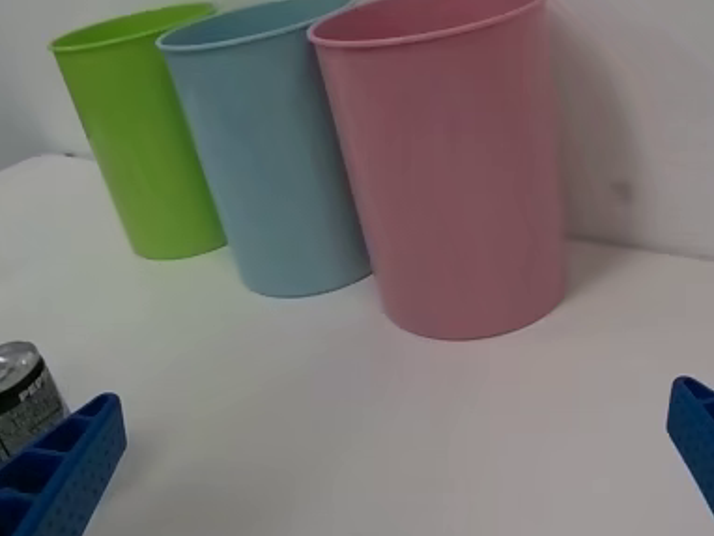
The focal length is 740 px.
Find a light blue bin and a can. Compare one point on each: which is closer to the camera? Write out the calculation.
Light blue bin: pixel (258, 112), depth ≈ 54.9 cm
Can: pixel (6, 400), depth ≈ 39.5 cm
Comparison: 39.5 < 54.9
Answer: can
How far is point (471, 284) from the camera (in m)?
0.505
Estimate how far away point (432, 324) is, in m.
0.526
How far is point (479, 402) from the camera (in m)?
0.464
